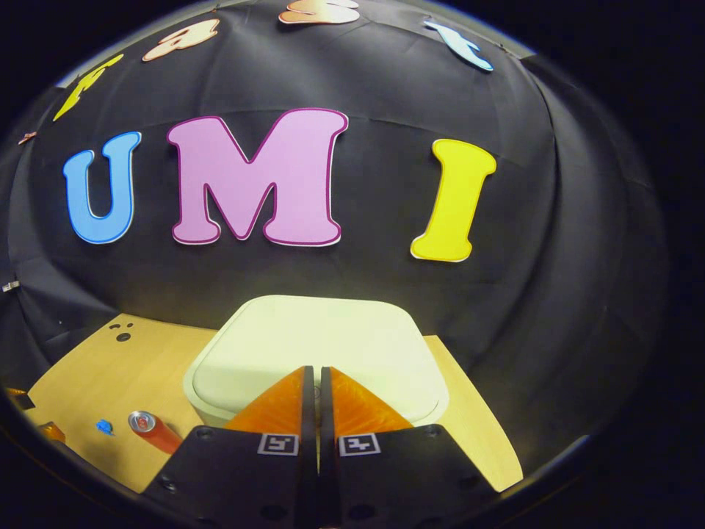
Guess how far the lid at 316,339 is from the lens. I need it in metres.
About 0.210 m
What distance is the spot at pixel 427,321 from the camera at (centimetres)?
About 61.1 cm
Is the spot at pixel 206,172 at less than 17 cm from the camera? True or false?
False
